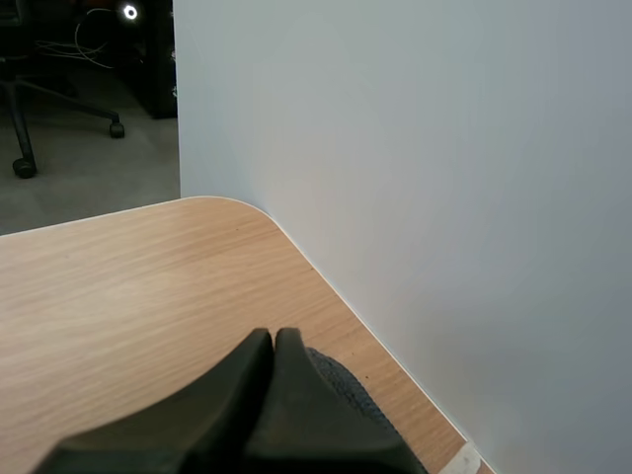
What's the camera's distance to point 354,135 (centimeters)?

Close to 17.9 centimeters.

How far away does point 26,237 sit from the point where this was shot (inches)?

Maybe 8.1 inches.

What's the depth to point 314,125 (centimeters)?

It's about 20.1 centimeters away.

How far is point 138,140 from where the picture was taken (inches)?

Around 62.4 inches.

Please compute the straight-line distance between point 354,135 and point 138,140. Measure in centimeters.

Around 164.6 centimeters.

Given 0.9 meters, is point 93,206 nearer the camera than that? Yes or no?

no

